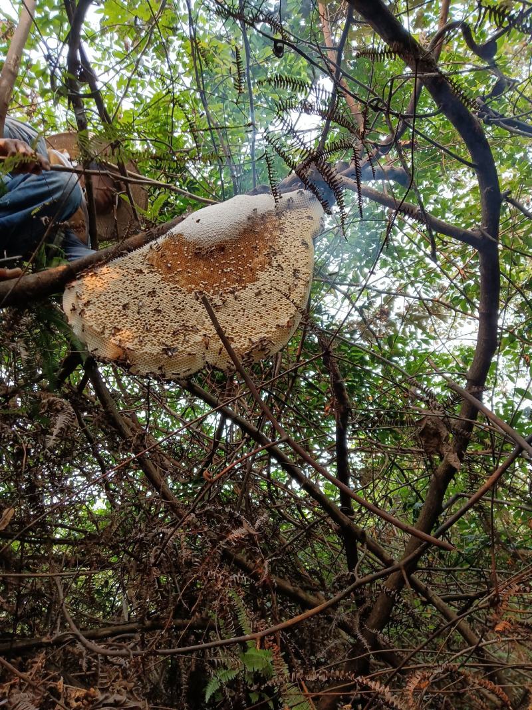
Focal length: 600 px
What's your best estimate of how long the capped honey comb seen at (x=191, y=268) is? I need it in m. About 0.54 metres.
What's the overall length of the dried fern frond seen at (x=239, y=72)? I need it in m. About 0.11 metres.
